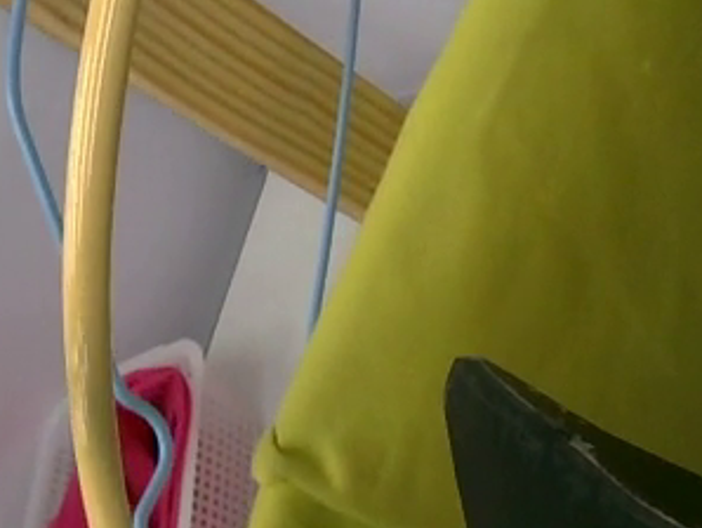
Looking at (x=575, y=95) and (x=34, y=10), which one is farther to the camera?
(x=34, y=10)

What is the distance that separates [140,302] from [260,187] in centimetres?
19.3

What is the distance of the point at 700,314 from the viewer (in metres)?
0.230

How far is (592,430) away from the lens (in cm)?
11.6

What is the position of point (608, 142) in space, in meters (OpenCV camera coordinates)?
(0.055, -0.026, 0.207)

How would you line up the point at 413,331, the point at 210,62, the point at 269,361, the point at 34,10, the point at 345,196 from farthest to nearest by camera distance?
1. the point at 269,361
2. the point at 345,196
3. the point at 210,62
4. the point at 34,10
5. the point at 413,331

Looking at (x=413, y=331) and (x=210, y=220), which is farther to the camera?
(x=210, y=220)

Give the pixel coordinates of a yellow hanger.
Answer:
[90,220]

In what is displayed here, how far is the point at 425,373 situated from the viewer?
0.666ft

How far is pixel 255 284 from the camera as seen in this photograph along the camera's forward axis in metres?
0.942

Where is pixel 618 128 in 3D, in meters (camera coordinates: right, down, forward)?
(0.057, -0.029, 0.206)

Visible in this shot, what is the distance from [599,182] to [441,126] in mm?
37

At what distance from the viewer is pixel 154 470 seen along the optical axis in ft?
2.444

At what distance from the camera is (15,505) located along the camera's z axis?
0.899 meters

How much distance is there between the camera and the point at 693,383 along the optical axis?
9.21 inches

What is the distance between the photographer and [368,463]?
7.99 inches

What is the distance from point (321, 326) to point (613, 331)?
0.220ft

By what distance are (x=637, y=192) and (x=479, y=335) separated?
4.8 cm
